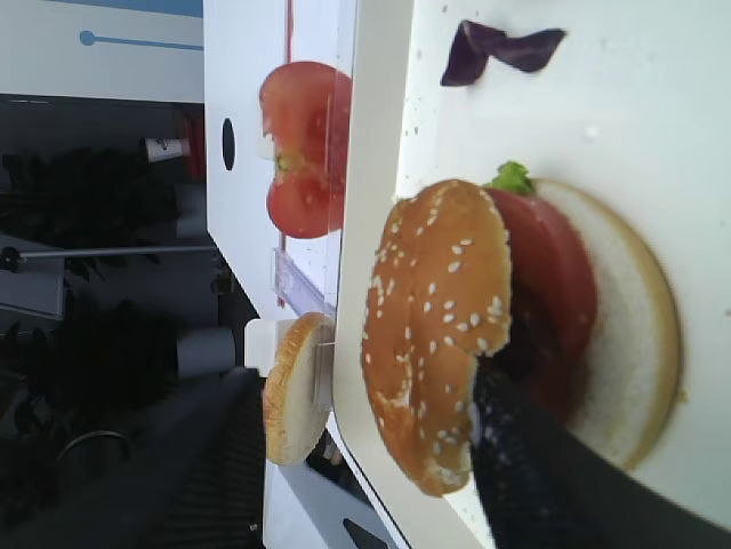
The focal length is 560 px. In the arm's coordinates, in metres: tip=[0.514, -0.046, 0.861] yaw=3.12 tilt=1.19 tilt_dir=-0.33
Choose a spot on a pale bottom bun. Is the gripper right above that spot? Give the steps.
Pale bottom bun: pixel (640, 343)
Going straight down, the gripper lands at: (412, 405)
Offset right in the picture ~ 0.004 m
Offset up in the picture ~ 0.009 m
Picture right, in the arm's axes = (cos(yaw), sin(yaw)) = (cos(3.12), sin(3.12)) = (-1.000, 0.022)
Picture up, in the arm's axes = (-sin(yaw), cos(yaw)) = (-0.022, -1.000)
Move = offset right * picture right + offset up * picture up = 0.004 * (-1.000, 0.022) + 0.009 * (-0.022, -1.000) = (-0.004, -0.009) m
Goal = tip + move = (0.514, -0.046) + (-0.004, -0.009) = (0.510, -0.055) m
Distance to move = sqrt((-0.004)**2 + (-0.009)**2) = 0.010 m
Lined up (within 0.02 m)? 0.010 < 0.02, so yes
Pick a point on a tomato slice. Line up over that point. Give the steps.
Tomato slice: pixel (561, 286)
Going straight down, the gripper lands at: (412, 405)
Offset right in the picture ~ -0.013 m (measured parallel to the ground, though from here the point appears right of the landing spot)
Offset up in the picture ~ 0.022 m
Picture right, in the arm's axes = (cos(yaw), sin(yaw)) = (cos(3.12), sin(3.12)) = (-1.000, 0.022)
Picture up, in the arm's axes = (-sin(yaw), cos(yaw)) = (-0.022, -1.000)
Move = offset right * picture right + offset up * picture up = -0.013 * (-1.000, 0.022) + 0.022 * (-0.022, -1.000) = (0.013, -0.022) m
Goal = tip + move = (0.514, -0.046) + (0.013, -0.022) = (0.527, -0.068) m
Distance to move = sqrt(0.013**2 + (-0.022)**2) = 0.026 m
Lined up before moving (within 0.02 m)? 0.026 >= 0.02, so no
